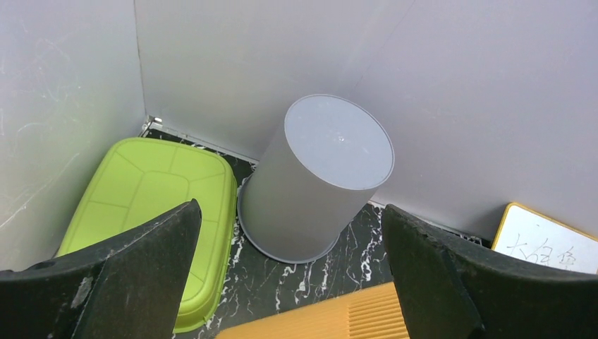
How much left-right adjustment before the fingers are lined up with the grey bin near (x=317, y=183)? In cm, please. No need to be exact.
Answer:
right: 4 cm
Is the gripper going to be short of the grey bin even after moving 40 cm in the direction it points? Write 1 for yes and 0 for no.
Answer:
0
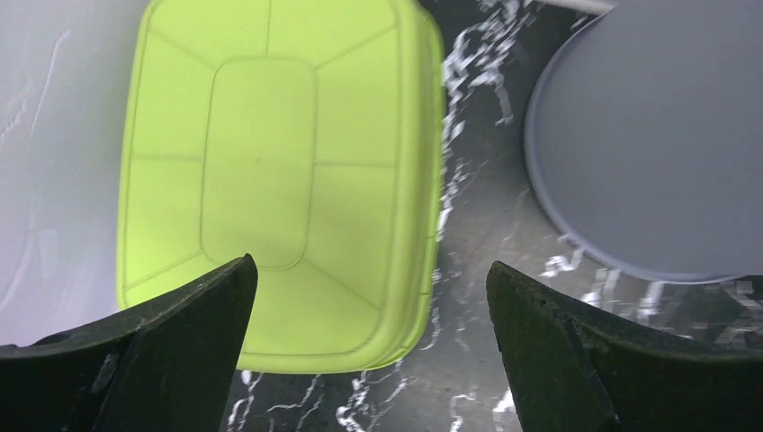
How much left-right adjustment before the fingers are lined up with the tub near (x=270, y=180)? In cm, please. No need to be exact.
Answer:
left: 8 cm
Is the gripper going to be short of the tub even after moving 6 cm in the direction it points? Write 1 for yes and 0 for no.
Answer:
1
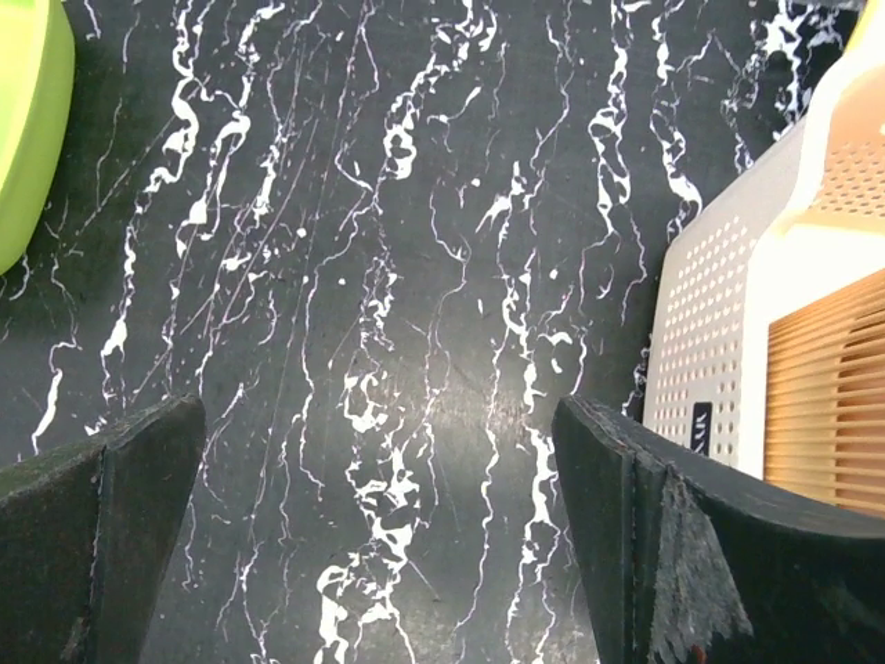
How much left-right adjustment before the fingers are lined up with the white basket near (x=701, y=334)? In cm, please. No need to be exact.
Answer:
right: 17 cm
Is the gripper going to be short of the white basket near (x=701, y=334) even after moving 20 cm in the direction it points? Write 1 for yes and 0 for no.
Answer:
0
